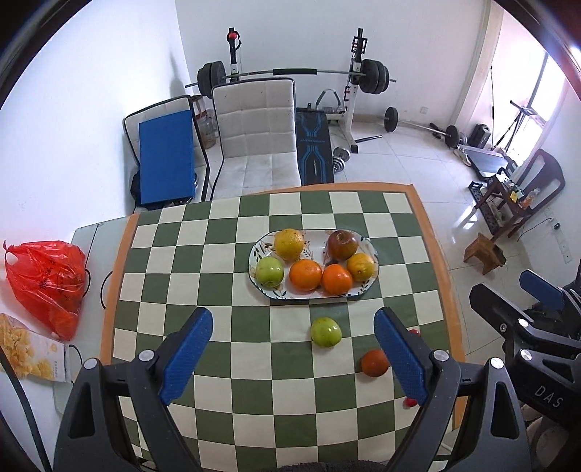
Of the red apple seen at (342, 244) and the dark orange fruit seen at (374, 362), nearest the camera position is the dark orange fruit.
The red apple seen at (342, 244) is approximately 6.8 centimetres in width.
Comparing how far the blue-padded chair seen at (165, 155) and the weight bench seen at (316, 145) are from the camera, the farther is the weight bench.
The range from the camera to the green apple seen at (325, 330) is 37.6 centimetres.
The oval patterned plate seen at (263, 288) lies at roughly 43.8 centimetres from the camera.
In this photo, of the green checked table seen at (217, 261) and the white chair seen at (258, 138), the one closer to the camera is the green checked table.
